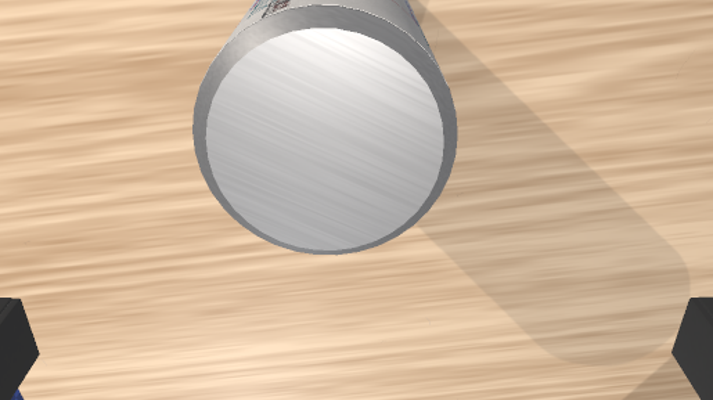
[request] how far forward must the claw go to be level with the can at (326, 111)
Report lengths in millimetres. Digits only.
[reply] 63
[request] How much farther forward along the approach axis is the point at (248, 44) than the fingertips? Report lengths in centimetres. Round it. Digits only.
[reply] 6
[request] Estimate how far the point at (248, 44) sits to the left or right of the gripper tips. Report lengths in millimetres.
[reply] left 25
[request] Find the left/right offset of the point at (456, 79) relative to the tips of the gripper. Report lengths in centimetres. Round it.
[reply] right 4
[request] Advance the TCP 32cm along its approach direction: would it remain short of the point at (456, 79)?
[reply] No
